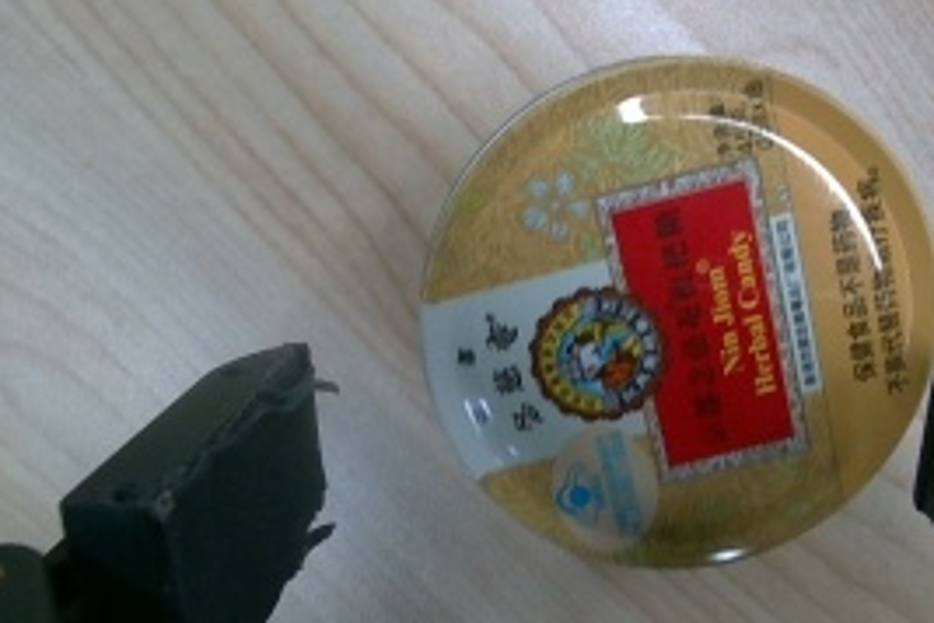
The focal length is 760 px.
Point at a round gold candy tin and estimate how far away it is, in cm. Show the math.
Position in the image: (680, 299)
Edges: (680, 61), (680, 565)
Size in the image = 565 - 61 = 504 px
True size ≈ 6.8 cm
Depth = focal length * true size / size in the image = 760 * 6.8 / 504 = 10.3 cm
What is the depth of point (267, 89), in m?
0.11
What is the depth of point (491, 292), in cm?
9.8
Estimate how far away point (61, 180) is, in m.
0.12
